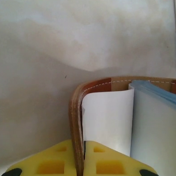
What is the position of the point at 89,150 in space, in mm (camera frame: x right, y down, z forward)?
(0, 28, 80)

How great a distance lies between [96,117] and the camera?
107mm

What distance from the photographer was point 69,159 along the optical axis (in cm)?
7.1

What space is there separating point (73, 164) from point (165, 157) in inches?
2.13

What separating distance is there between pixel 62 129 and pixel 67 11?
0.064 meters

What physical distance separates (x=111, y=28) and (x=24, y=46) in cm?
5.1

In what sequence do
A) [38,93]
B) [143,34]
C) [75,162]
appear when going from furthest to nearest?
[143,34] > [38,93] > [75,162]

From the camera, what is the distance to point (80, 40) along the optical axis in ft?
0.315

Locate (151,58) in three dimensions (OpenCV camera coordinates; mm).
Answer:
(45, -21, 126)

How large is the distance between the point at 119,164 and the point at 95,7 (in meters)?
0.078

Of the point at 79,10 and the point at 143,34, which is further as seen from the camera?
the point at 143,34

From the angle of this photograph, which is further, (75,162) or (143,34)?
(143,34)

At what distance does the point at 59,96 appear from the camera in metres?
0.097

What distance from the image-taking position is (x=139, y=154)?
0.378 ft

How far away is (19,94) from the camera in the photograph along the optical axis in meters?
0.086

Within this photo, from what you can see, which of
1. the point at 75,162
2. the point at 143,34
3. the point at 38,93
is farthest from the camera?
the point at 143,34

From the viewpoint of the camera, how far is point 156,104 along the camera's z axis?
0.098m

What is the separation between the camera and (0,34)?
0.076m

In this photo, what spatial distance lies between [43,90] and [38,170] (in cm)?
3.9

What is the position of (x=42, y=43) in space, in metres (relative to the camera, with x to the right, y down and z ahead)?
(-0.023, -0.022, 0.086)

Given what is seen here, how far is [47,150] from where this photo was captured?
78 mm

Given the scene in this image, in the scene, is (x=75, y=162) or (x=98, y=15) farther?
(x=98, y=15)

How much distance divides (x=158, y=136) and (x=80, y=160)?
5.0 centimetres
